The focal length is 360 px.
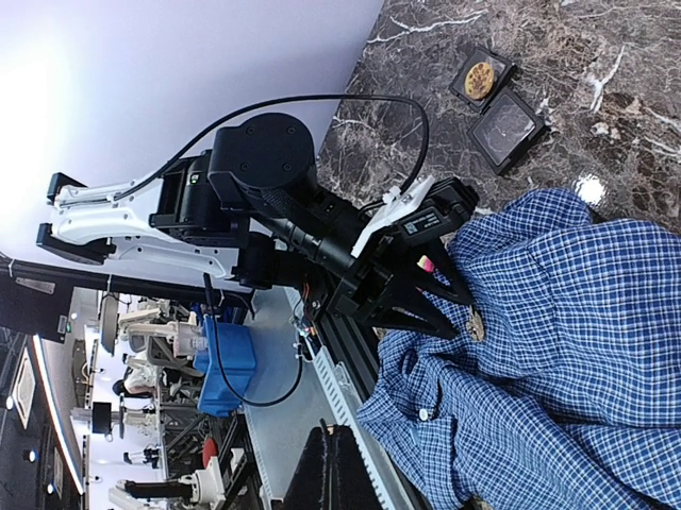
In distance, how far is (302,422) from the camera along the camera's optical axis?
586mm

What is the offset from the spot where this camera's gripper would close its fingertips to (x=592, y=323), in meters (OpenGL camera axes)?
(0.145, 0.014, -0.071)

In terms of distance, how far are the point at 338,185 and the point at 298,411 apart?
1.317 ft

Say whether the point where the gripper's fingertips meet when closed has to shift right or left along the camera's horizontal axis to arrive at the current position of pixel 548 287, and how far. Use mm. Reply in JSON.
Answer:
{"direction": "right", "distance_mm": 126}

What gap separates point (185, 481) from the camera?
2.989ft

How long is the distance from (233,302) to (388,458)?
613 millimetres

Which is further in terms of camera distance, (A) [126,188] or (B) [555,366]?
(A) [126,188]

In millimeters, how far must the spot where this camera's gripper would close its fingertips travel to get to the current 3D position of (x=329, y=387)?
464

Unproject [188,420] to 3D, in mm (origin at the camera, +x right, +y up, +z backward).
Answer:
(-1452, -1685, -3280)

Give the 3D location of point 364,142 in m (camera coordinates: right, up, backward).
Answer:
(0.053, 0.177, -0.553)

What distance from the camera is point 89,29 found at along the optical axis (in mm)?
439

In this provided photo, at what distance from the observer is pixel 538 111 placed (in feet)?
0.941

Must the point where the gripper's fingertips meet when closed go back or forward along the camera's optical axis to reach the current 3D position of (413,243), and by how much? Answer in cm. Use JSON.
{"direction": "forward", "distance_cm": 14.9}

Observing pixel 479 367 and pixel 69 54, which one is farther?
pixel 69 54

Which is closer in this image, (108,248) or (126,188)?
(126,188)

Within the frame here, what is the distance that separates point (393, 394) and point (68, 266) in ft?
2.456

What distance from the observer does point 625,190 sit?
8.33 inches

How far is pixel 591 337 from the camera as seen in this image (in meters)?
0.166

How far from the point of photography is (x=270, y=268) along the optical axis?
570 millimetres

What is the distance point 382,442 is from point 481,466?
0.172 metres

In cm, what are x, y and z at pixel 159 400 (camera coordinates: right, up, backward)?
(-168.8, -142.1, -312.3)

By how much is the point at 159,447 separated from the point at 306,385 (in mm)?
3271

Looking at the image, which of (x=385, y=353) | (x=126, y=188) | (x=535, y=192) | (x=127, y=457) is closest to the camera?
(x=535, y=192)

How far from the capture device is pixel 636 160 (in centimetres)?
20.3

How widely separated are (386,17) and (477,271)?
20.77 inches

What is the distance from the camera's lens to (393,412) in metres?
0.338

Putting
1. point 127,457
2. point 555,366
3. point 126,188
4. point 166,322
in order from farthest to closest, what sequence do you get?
point 127,457, point 166,322, point 126,188, point 555,366
